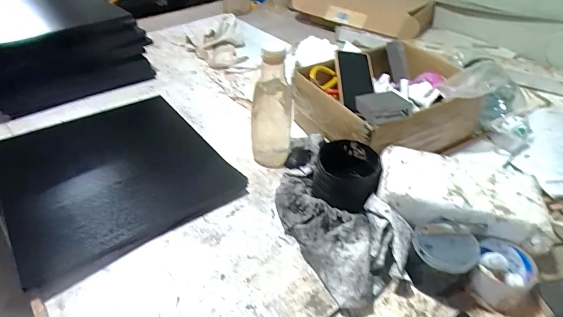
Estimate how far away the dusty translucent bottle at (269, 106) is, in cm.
66.2
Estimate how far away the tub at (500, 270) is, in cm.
52.1
